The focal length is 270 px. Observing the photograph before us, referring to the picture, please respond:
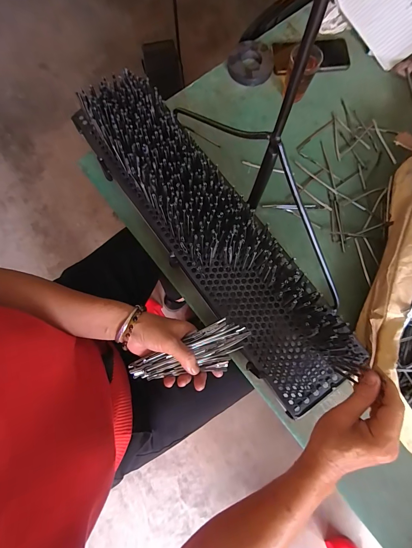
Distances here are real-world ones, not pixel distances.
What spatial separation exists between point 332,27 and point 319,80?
0.149m

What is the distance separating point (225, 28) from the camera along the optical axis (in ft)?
4.333

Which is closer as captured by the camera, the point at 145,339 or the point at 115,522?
the point at 145,339

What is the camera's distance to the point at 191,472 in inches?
38.54

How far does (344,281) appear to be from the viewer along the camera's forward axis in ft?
1.632

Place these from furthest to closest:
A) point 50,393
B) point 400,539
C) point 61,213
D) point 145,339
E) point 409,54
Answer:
1. point 61,213
2. point 409,54
3. point 400,539
4. point 145,339
5. point 50,393

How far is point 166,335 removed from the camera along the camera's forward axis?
0.354 metres

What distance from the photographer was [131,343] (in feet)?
1.200

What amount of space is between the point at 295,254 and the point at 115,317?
0.342 meters

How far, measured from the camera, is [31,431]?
0.247 meters

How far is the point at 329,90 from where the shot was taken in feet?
1.879

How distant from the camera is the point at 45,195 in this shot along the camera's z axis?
1234 mm

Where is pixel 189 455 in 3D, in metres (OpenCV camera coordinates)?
(-0.061, 0.669, 1.001)

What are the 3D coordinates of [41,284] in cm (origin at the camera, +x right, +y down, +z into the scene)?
(-22.0, 1.4, 36.4)

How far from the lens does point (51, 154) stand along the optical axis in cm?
124.0

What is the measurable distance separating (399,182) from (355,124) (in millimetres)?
158

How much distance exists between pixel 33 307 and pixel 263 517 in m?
0.364

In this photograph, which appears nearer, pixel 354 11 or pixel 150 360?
pixel 150 360

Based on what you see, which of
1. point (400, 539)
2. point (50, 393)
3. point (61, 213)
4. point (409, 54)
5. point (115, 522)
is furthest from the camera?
point (61, 213)

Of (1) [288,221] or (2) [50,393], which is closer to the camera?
(2) [50,393]

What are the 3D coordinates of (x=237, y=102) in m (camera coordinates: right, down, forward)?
(0.068, -0.366, 0.580)

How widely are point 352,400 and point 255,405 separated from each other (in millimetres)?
743

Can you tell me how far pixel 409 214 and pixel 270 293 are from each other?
27.7 cm
